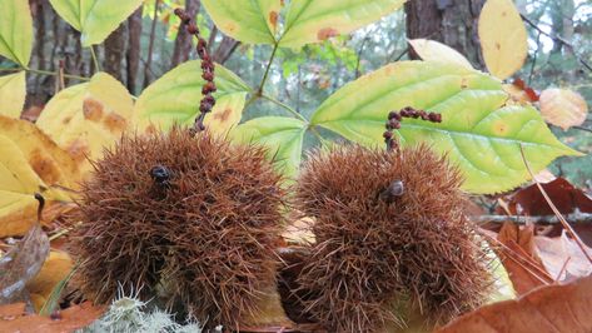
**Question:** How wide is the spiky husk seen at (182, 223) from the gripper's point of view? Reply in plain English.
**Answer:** The real width of the spiky husk seen at (182, 223) is roughly 5.7 centimeters.

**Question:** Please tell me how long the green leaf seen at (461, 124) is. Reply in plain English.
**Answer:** The overall length of the green leaf seen at (461, 124) works out to 9.1 centimeters.

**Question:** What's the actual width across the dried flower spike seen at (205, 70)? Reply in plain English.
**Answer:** The width across the dried flower spike seen at (205, 70) works out to 0.4 centimeters.

